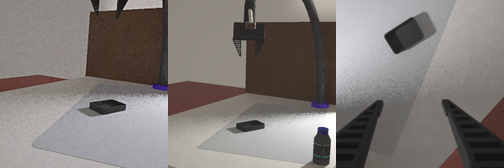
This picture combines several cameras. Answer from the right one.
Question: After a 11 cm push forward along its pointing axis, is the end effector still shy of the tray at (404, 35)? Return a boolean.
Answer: True

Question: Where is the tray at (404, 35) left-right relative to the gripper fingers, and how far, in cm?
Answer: 1.9 left

